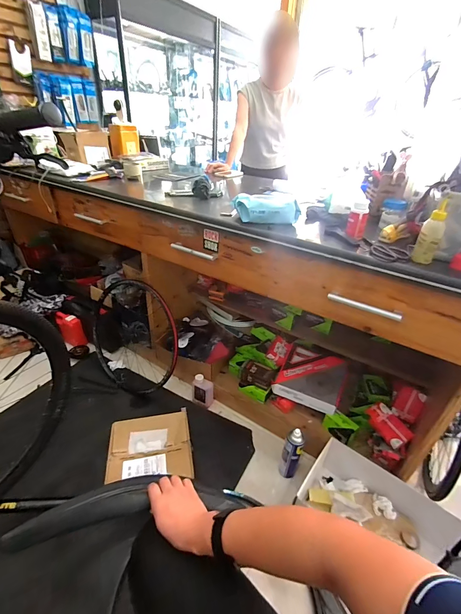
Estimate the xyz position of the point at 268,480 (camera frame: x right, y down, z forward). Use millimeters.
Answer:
(146, 668, 1132)

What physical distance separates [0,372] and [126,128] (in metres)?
1.474

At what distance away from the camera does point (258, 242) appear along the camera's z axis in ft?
2.923

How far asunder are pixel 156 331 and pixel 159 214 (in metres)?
0.576

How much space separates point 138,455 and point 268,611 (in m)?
0.706

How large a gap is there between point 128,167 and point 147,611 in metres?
1.619

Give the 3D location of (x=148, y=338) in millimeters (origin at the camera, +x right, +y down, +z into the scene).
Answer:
(-413, 159, 1483)

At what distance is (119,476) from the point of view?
3.201 feet

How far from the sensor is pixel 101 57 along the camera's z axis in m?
2.046

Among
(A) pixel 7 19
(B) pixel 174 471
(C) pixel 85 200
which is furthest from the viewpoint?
(A) pixel 7 19

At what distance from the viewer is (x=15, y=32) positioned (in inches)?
68.07

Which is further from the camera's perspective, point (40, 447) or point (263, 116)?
point (263, 116)

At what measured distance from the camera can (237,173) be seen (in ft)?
5.857

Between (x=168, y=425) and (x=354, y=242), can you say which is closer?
(x=354, y=242)

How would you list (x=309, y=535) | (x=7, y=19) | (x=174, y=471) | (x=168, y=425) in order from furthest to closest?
(x=7, y=19) → (x=168, y=425) → (x=174, y=471) → (x=309, y=535)

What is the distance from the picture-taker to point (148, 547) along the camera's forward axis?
0.503 m

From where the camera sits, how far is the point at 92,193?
128.6 centimetres

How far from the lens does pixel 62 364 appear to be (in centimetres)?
100.2

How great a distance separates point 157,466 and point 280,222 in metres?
0.914

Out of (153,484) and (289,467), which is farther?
(289,467)

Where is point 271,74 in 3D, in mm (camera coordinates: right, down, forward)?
(243, -1383, 1747)

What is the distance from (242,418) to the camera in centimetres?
132.7

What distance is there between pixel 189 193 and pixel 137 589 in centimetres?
113.3
